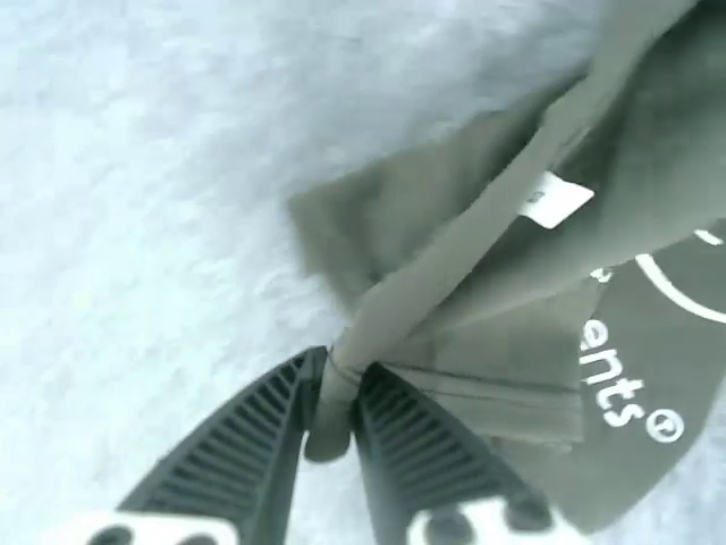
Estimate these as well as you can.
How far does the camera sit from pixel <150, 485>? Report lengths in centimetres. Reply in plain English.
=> That's 8 cm.
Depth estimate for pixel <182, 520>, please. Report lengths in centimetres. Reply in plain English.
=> Its depth is about 7 cm.
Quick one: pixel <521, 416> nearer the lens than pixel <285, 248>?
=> yes
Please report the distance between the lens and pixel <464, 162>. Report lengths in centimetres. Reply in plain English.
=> Pixel <464, 162> sits about 21 cm away.
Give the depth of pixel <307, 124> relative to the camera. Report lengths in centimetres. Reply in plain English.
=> Maybe 23 cm.
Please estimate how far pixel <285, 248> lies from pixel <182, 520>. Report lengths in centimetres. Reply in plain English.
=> Just about 17 cm.
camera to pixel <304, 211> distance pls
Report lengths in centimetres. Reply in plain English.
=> 23 cm or so.
